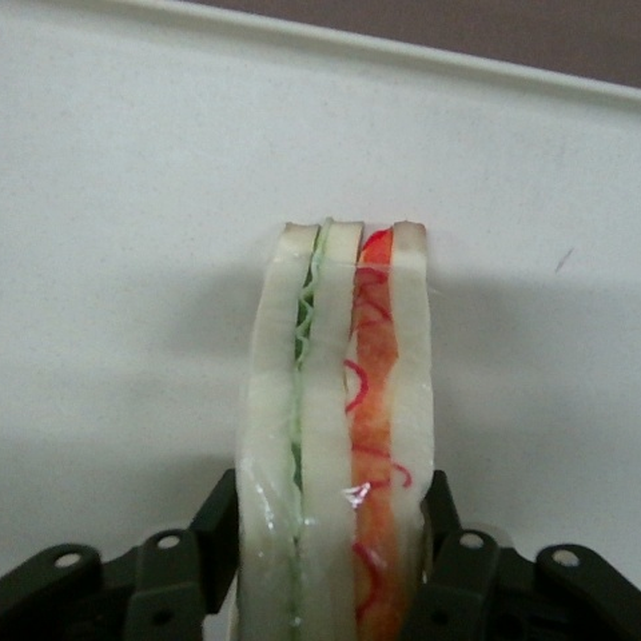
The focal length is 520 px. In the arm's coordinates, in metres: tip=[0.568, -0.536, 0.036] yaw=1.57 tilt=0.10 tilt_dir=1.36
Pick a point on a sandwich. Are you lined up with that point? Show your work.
Sandwich: pixel (341, 401)
Going straight down, the gripper lands at: (337, 493)
Error right in the image ≈ 0.001 m
Error up in the image ≈ 0.038 m
Image right, in the arm's axes = (cos(yaw), sin(yaw)) = (cos(1.57), sin(1.57)) = (0.001, 1.000)
Image up, in the arm's axes = (-sin(yaw), cos(yaw)) = (-1.000, 0.001)
Move = error right * image right + error up * image up = 0.001 * (0.001, 1.000) + 0.038 * (-1.000, 0.001) = (-0.038, 0.001) m
New position = tip + move = (0.568, -0.536) + (-0.038, 0.001) = (0.530, -0.535) m
Length of the move = sqrt((-0.038)^2 + 0.001^2) = 0.038 m
Lined up (within 0.02 m)? 0.038 >= 0.02, so no
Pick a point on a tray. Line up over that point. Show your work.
Tray: pixel (106, 200)
Going straight down, the gripper lands at: (337, 493)
Error right in the image ≈ -0.071 m
Error up in the image ≈ 0.091 m
Image right, in the arm's axes = (cos(yaw), sin(yaw)) = (cos(1.57), sin(1.57)) = (0.001, 1.000)
Image up, in the arm's axes = (-sin(yaw), cos(yaw)) = (-1.000, 0.001)
Move = error right * image right + error up * image up = -0.071 * (0.001, 1.000) + 0.091 * (-1.000, 0.001) = (-0.091, -0.071) m
New position = tip + move = (0.568, -0.536) + (-0.091, -0.071) = (0.477, -0.607) m
Length of the move = sqrt((-0.091)^2 + (-0.071)^2) = 0.115 m
Lined up already (within 0.02 m)? 0.115 >= 0.02, so no
